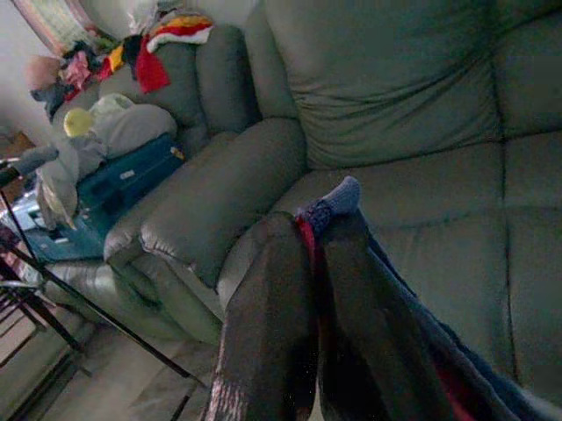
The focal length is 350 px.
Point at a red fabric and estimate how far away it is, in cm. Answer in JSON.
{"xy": [153, 78], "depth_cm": 117.5}
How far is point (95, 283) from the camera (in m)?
1.026
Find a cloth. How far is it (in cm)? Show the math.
Location: (191, 28)
Edge pixels: (150, 36), (212, 26)
Apparent size = √((212 - 150)² + (36 - 26)²) = 63 px
Physical size ≈ 20.3 cm
Depth = focal length · physical size / apparent size = 350 · 20.3 / 63 = 112.8 cm
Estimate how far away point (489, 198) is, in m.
0.578
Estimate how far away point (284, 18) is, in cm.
86.3
